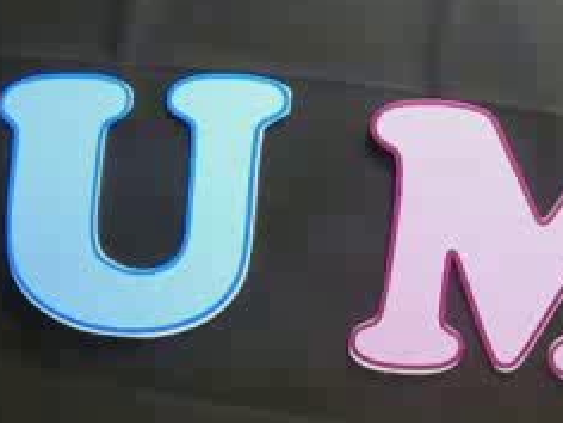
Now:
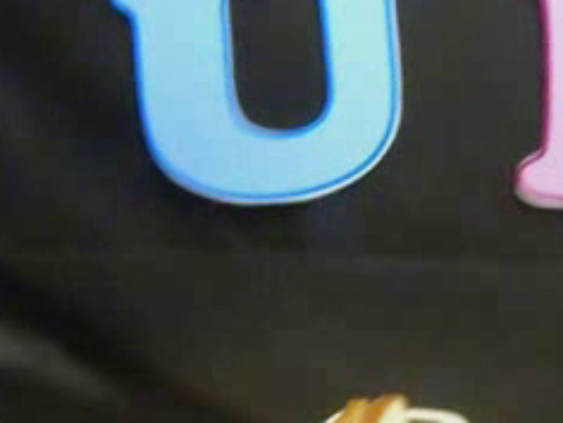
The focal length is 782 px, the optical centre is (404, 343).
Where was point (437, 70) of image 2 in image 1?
[289, 230]
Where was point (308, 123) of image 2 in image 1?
[161, 264]
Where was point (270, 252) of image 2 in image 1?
[108, 381]
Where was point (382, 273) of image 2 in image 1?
[208, 413]
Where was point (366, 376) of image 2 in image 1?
out of view
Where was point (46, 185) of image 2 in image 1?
out of view
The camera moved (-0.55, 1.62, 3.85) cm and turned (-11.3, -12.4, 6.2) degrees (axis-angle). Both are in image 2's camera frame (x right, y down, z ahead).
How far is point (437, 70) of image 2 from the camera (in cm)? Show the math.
Same point in image 1: (289, 230)
Lens distortion: too large to triangulate
Estimated depth ≈ 70.8 cm
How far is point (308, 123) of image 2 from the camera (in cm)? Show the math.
Same point in image 1: (161, 264)
Lens distortion: too large to triangulate
Estimated depth ≈ 75.1 cm
